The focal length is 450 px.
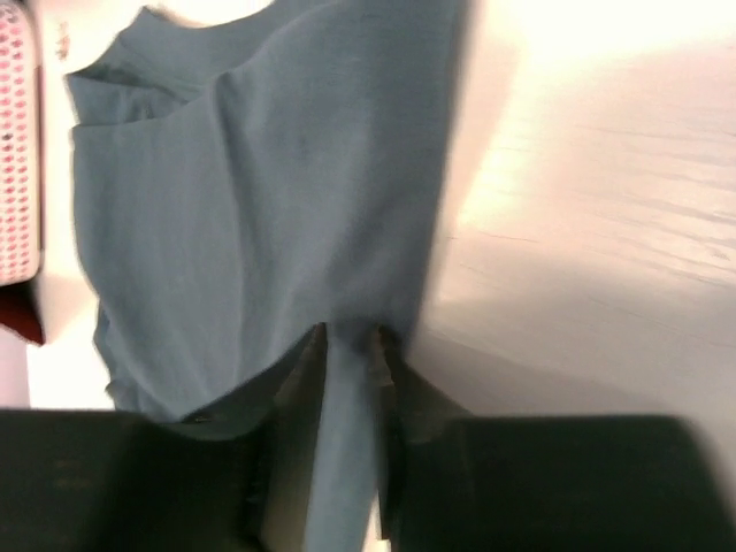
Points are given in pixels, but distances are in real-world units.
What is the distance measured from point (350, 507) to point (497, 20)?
0.518 feet

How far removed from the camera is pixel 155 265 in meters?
0.263

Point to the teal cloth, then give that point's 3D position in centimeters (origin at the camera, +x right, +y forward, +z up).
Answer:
[254,196], at (-4.7, 18.5, 3.6)

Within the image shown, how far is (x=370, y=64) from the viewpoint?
130 millimetres

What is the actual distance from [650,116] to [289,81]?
0.375ft

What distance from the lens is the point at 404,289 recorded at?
136mm

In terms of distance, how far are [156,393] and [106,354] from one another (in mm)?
77

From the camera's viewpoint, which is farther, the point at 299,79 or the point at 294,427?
the point at 299,79

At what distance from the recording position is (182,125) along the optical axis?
225 millimetres

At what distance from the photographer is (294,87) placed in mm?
156

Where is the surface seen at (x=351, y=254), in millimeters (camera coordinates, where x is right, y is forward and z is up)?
(-5, 144, 9)

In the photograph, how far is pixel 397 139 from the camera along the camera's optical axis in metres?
0.129

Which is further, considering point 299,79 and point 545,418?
point 299,79

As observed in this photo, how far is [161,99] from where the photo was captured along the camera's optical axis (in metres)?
0.240

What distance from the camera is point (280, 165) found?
6.76 inches

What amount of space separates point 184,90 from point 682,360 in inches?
9.22

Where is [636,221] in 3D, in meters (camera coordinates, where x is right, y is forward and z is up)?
(0.055, 0.091, 0.013)

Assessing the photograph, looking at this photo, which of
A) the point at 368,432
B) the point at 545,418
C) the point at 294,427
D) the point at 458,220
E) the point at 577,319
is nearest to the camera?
the point at 545,418
